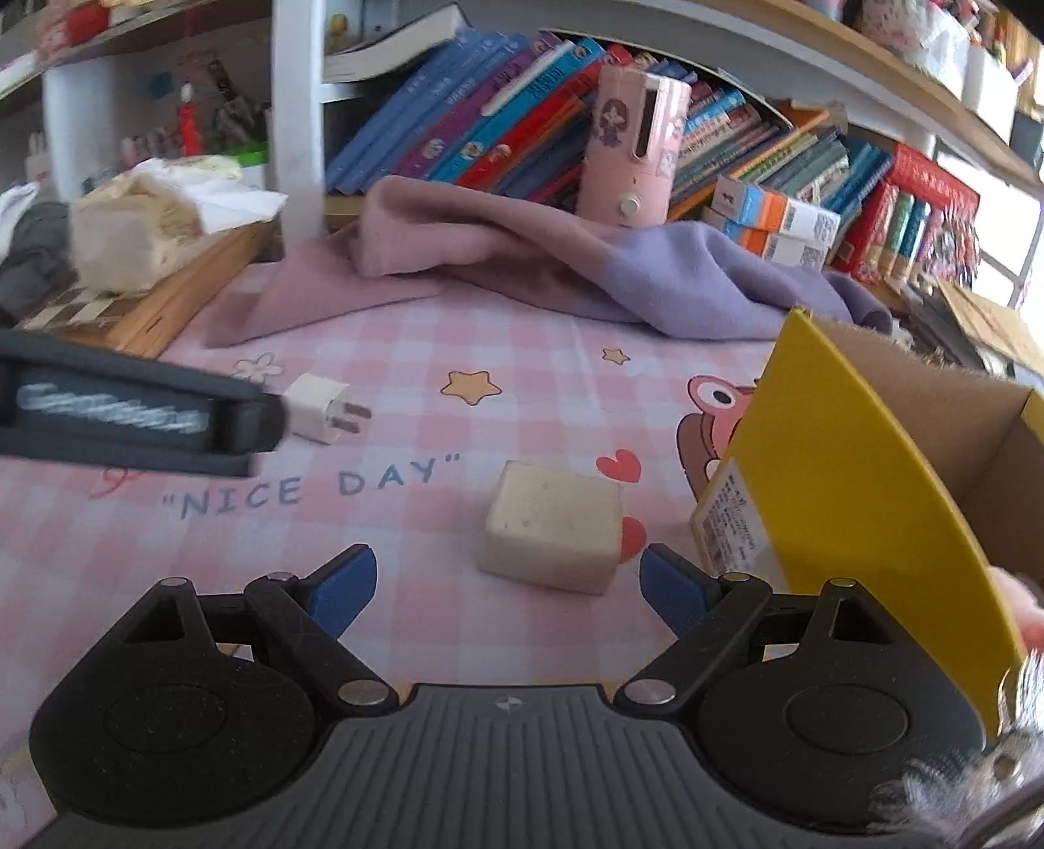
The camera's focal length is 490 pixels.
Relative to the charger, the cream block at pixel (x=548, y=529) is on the right in the image.
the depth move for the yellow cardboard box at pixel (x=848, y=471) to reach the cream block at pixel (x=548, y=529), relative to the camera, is farther
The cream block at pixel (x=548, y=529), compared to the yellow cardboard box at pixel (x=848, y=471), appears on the left side in the image.
